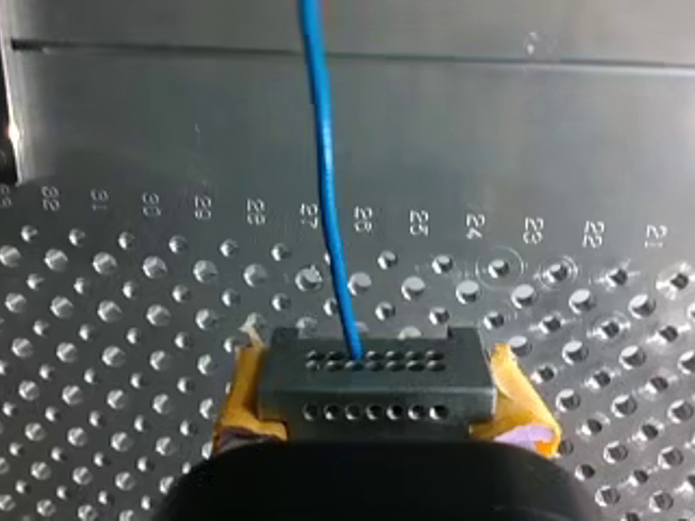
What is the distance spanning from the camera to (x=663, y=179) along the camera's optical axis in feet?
0.702

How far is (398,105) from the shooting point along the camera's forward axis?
0.221 m

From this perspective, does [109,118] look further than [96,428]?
No

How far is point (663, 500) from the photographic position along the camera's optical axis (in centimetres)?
24.8

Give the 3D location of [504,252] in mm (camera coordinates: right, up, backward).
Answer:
(56, 3, -230)

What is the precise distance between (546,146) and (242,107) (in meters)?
0.105

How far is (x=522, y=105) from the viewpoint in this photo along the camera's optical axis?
215 millimetres

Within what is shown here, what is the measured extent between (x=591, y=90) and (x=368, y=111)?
0.238 feet

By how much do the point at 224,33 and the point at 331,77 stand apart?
39 mm

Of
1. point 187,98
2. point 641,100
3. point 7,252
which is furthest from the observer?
point 7,252

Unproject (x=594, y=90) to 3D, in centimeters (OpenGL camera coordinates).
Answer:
(7.9, 5.5, -21.0)

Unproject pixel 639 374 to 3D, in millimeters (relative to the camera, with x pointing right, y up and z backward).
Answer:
(106, -41, -235)

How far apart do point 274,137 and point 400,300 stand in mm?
74

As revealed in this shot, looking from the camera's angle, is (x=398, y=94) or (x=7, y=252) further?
(x=7, y=252)

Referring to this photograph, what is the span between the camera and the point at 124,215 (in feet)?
0.818

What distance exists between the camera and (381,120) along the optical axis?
8.80 inches

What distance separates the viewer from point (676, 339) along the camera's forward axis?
9.01 inches

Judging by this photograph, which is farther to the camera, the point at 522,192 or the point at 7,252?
the point at 7,252

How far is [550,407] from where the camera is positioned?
244 millimetres

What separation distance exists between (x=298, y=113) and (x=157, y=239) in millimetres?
73

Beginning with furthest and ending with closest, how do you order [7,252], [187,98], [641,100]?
1. [7,252]
2. [187,98]
3. [641,100]

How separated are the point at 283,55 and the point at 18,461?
213 millimetres

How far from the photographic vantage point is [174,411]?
27.2cm
